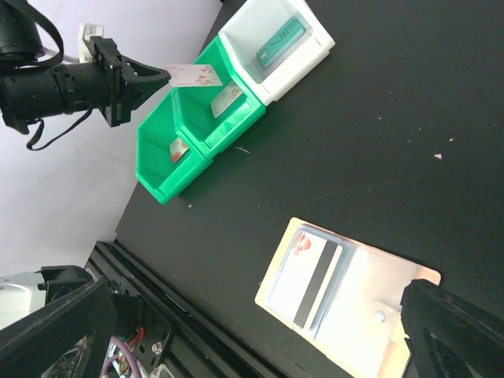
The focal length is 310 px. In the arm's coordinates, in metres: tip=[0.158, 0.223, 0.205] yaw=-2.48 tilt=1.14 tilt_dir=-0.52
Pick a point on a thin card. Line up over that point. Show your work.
Thin card: pixel (186, 75)
Where the gripper would land: (432, 343)
Offset right in the picture ≈ -0.218 m
Offset up in the picture ≈ 0.376 m
Picture right, in the arm's axes = (cos(yaw), sin(yaw)) = (cos(-2.48), sin(-2.48)) = (-0.789, -0.614)
Picture up, in the arm's axes = (-sin(yaw), cos(yaw)) = (0.614, -0.789)
Move = offset right * picture right + offset up * picture up = -0.218 * (-0.789, -0.614) + 0.376 * (0.614, -0.789) = (0.403, -0.163) m
Target = tip + move = (0.158, 0.223) + (0.403, -0.163) = (0.561, 0.060) m
Distance to move = sqrt(0.403^2 + (-0.163)^2) = 0.435 m
Lined up before the move (within 0.02 m)? 0.435 >= 0.02, so no
